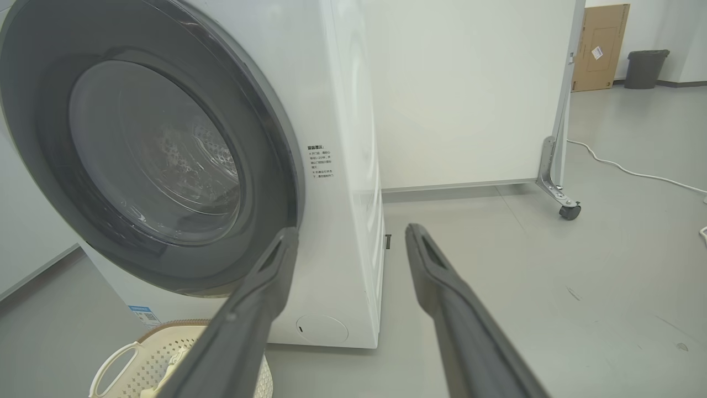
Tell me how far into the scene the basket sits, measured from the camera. 0.503 m
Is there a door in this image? Yes
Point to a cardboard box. [599, 46]
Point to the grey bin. [645, 69]
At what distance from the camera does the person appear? I don't see the person anywhere in the frame.
